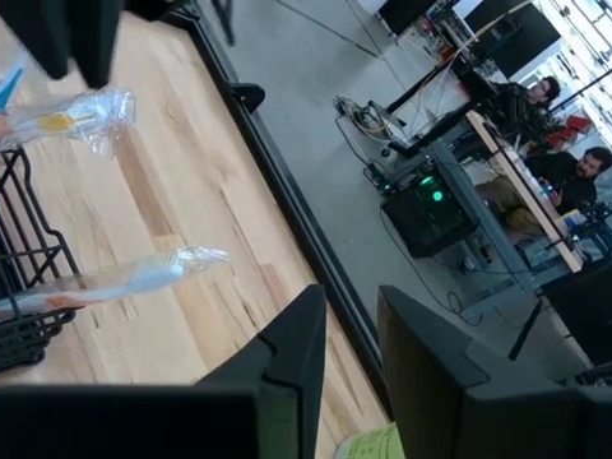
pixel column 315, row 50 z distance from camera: 156 in.
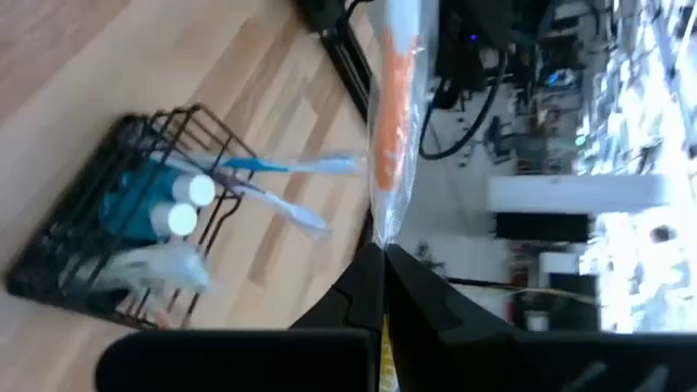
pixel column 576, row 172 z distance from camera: 184 in.
